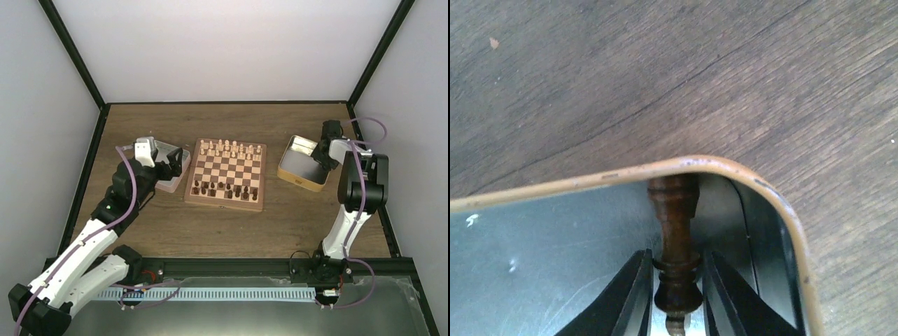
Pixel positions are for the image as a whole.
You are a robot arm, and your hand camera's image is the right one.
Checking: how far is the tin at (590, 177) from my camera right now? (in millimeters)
107 mm.

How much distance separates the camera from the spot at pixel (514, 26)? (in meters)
0.109 m.

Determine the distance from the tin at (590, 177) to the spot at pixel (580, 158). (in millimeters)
8 mm.

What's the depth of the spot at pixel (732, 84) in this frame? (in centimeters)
10.6 cm.

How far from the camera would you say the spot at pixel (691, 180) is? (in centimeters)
9.9 cm.

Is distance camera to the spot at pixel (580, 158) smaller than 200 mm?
Yep.

